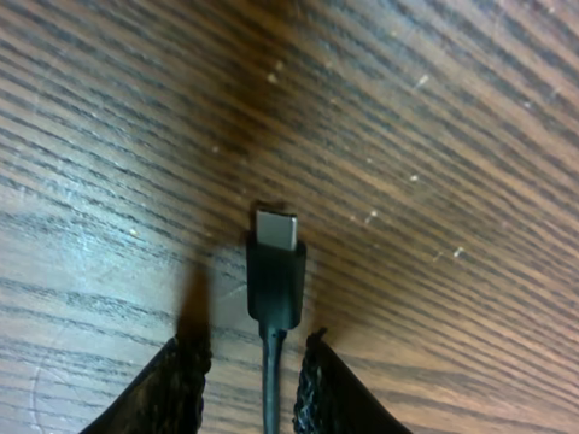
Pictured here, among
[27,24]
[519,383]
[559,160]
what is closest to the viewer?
[27,24]

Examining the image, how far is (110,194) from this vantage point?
0.074 m

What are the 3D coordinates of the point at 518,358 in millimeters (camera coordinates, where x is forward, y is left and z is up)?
(109, -61, -38)

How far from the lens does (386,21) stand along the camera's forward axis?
0.208 feet

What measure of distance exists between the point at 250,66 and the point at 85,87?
28 mm

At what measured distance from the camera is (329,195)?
79mm

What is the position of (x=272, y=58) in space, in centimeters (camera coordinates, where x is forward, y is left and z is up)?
(6.4, 0.3, 2.6)

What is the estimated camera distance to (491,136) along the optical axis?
0.075m

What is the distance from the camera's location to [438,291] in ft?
0.309

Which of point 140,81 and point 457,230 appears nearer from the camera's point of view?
point 140,81

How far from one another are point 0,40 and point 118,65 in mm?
19

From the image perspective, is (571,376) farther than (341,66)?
Yes

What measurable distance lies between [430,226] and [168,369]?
2.35 inches

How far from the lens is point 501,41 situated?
0.067 meters

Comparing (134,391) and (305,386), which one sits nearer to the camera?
(134,391)

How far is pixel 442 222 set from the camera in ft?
0.276

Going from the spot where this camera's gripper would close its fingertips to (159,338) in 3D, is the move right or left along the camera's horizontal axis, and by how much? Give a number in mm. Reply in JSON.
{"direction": "left", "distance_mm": 24}

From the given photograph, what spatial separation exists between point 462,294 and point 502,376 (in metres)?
0.036

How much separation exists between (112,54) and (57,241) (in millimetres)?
41

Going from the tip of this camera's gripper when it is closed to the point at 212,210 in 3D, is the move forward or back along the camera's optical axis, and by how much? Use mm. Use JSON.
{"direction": "back", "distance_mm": 17}

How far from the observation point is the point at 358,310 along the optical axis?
9.5 centimetres

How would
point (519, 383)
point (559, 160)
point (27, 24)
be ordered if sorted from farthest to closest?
point (519, 383) > point (559, 160) > point (27, 24)

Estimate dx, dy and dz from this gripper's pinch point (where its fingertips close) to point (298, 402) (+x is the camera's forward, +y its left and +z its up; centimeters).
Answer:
(1.4, -1.1, -1.7)

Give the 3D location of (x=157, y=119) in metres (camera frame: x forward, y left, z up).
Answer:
(0.067, 0.023, 0.017)

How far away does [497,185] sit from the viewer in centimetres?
8.1

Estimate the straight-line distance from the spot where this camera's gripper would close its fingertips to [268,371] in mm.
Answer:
9
